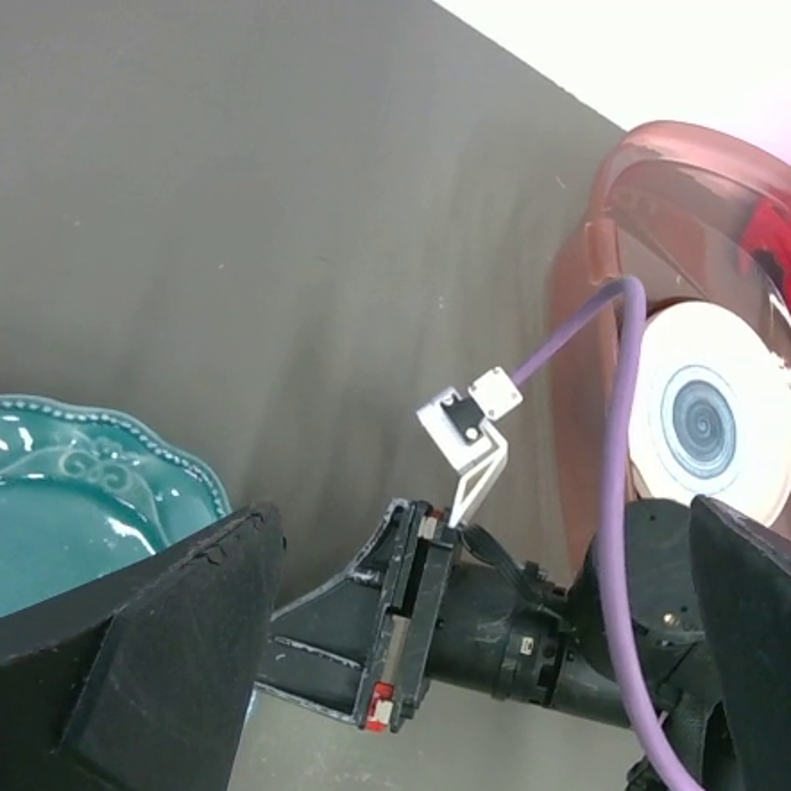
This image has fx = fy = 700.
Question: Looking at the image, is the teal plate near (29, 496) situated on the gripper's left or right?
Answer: Left

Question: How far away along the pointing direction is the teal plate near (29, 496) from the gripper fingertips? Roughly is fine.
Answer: 9 cm

